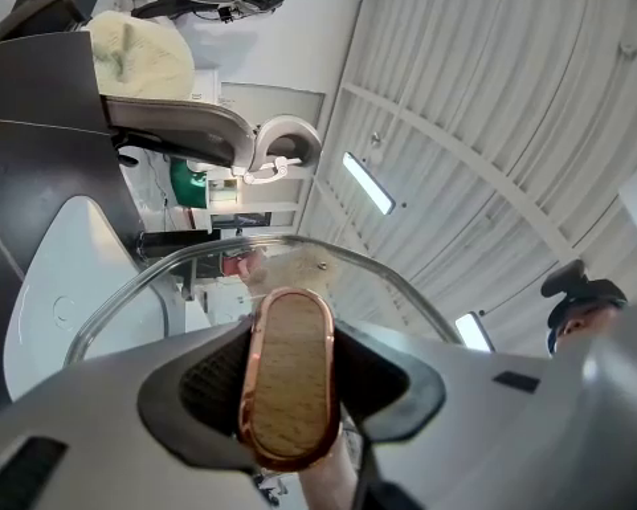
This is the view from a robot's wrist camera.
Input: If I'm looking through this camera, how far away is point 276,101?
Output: Around 255.0 cm.
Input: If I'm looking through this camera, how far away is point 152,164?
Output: Around 177.0 cm.
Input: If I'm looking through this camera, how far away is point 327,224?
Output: Around 400.3 cm.
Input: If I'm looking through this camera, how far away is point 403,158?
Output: Around 213.1 cm.
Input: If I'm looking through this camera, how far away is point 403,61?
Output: Around 167.3 cm.
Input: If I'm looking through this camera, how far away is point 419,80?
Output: Around 161.0 cm.
